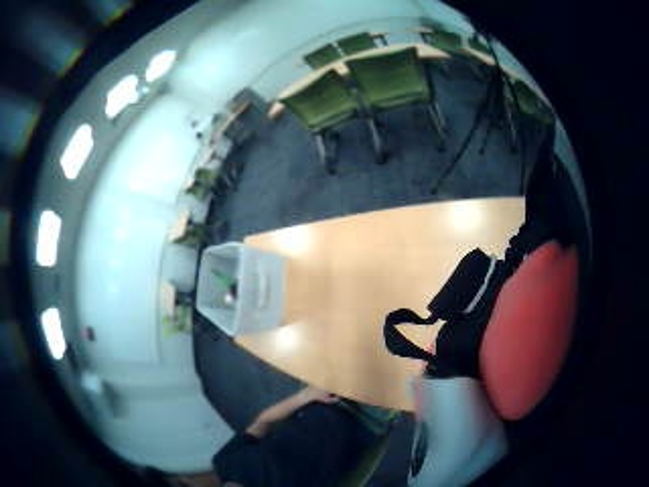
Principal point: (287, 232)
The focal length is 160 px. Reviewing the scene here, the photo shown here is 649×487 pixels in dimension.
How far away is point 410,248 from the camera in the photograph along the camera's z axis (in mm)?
284

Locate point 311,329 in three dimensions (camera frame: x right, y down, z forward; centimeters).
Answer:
(6.1, 25.9, 37.7)

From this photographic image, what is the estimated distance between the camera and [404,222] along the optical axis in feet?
0.999

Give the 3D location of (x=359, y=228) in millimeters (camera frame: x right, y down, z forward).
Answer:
(180, -12, 374)

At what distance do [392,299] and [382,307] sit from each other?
0.028 m

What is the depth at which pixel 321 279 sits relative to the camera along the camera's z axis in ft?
1.321

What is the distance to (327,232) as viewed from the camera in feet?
1.418

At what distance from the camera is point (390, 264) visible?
305mm

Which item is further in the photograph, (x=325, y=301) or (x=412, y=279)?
(x=325, y=301)

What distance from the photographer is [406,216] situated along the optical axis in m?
0.304

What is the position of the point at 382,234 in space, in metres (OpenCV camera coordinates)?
(0.219, 0.003, 0.333)

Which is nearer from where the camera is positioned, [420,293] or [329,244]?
[420,293]

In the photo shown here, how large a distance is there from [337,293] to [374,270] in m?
0.104

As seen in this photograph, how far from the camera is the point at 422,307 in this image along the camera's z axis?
0.769 ft

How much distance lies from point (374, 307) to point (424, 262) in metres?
0.146

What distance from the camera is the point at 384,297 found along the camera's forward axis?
294mm

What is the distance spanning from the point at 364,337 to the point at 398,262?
0.187 m

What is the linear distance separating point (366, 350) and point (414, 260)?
0.743 feet

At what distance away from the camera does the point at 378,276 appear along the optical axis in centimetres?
31.5

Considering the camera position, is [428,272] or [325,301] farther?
[325,301]

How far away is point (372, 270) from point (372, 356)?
20.1 centimetres
